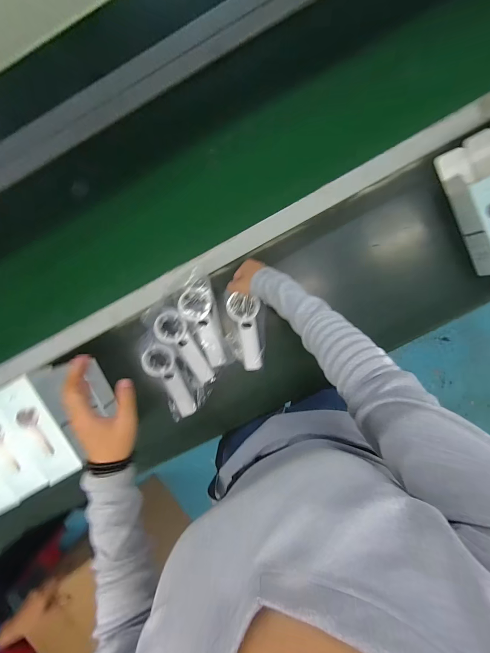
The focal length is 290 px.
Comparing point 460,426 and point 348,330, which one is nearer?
point 460,426

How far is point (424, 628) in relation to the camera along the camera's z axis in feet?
0.447

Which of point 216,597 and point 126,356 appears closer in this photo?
point 216,597

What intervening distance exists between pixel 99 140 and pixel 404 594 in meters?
0.746

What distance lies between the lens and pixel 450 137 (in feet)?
1.718

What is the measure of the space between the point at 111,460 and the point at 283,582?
254 millimetres

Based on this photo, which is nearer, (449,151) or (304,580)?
(304,580)

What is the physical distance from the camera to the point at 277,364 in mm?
683

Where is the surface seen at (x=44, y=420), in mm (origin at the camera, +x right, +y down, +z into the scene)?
(-302, 142, 436)

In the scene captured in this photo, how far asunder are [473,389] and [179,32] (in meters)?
1.597

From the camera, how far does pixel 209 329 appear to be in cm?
55.3

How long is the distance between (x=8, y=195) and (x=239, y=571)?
2.717 ft

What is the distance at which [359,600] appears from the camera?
0.156m

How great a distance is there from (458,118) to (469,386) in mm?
1168

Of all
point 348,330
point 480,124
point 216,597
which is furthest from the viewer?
point 480,124

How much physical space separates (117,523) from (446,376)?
1.395 m

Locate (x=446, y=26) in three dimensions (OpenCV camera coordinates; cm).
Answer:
(38.7, -57.7, 55.7)

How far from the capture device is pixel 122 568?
335 mm

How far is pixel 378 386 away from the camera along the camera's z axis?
0.302 meters

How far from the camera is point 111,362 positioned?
2.027 feet

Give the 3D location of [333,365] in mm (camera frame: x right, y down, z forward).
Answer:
(113, 50, 369)

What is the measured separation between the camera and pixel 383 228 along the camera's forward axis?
0.651 m

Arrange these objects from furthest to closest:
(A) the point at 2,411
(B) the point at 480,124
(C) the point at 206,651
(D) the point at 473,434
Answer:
(B) the point at 480,124
(A) the point at 2,411
(D) the point at 473,434
(C) the point at 206,651
